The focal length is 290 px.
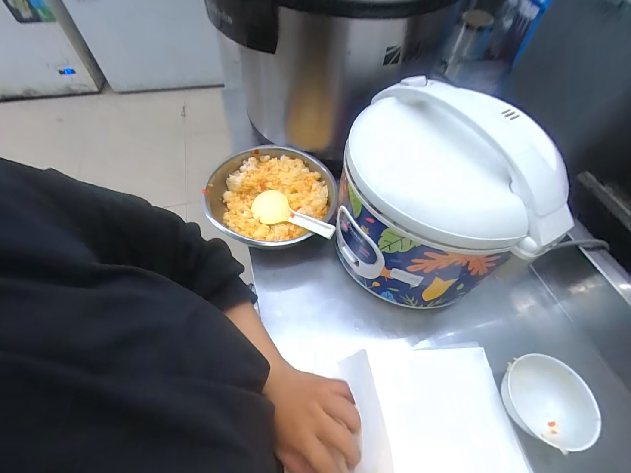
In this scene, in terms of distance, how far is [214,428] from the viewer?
18.8 centimetres

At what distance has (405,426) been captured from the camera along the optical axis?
15.38 inches

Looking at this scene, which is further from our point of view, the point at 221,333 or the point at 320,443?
the point at 320,443

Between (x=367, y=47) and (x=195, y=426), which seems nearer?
(x=195, y=426)

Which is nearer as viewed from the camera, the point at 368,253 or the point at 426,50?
the point at 368,253

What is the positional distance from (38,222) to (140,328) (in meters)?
0.09

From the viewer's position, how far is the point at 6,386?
128 millimetres

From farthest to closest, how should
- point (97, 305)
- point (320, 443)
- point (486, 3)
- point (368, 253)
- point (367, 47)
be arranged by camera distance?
point (486, 3)
point (367, 47)
point (368, 253)
point (320, 443)
point (97, 305)

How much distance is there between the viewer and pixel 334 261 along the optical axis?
49.2 centimetres

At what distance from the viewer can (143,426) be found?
0.520 ft

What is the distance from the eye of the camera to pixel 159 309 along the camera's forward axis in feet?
0.68

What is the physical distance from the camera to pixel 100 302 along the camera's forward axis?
6.96 inches

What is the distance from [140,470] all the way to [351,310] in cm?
34.5

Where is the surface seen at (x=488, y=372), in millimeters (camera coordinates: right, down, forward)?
(241, 190, 407)

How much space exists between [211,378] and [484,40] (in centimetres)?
114.7

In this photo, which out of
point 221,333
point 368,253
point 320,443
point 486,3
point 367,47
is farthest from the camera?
point 486,3

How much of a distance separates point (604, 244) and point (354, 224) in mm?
367

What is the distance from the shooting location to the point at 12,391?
12.9 centimetres

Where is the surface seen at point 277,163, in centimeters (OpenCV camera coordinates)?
(-7.0, -13.6, 54.3)

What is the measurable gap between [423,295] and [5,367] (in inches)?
15.33

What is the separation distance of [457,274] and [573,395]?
0.714ft

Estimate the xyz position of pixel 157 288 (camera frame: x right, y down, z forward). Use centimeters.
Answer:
(-11.9, 4.0, 22.0)

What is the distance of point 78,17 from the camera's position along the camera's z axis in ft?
5.34
